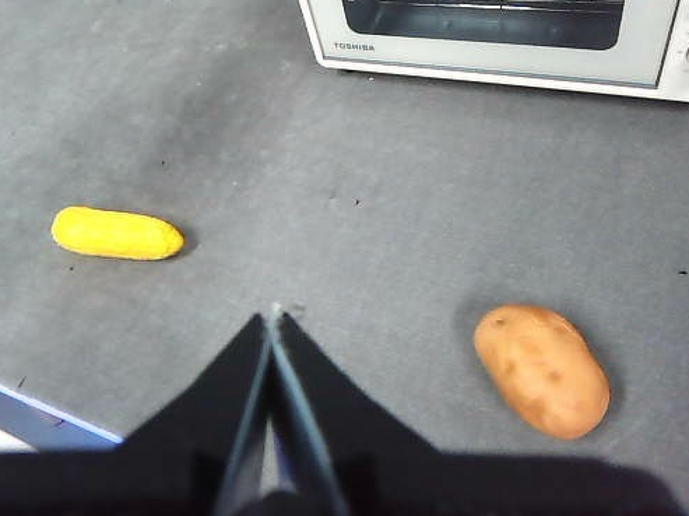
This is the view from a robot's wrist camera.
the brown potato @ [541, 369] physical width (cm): 6
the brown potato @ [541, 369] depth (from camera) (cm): 38
